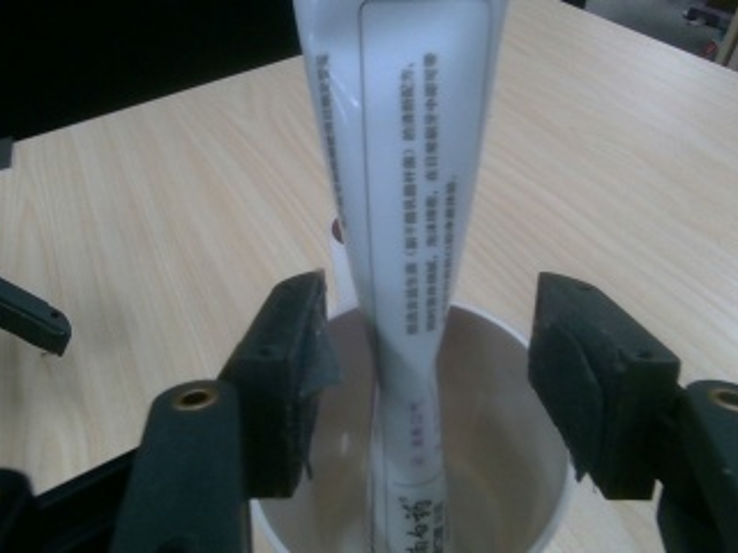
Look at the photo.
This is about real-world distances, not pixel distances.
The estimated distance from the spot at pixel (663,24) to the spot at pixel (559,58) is 1.968 m.
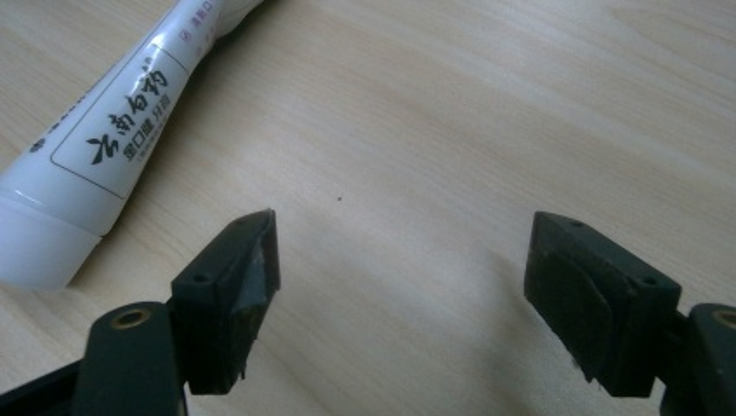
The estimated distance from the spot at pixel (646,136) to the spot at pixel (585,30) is 0.053 m.
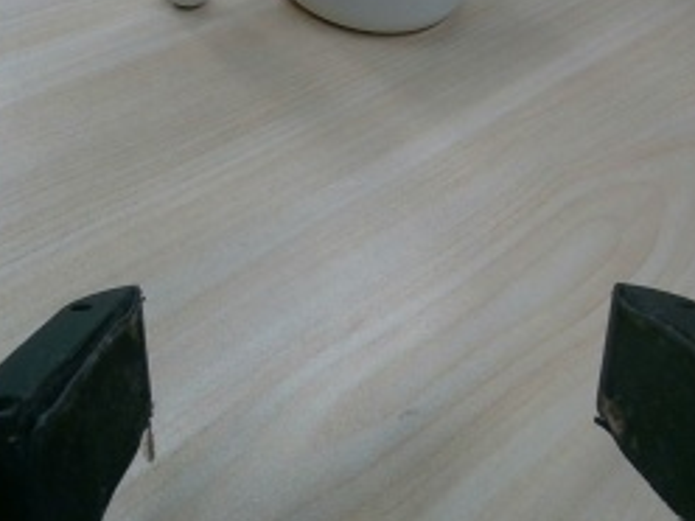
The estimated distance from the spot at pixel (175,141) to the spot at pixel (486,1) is 0.136 m.
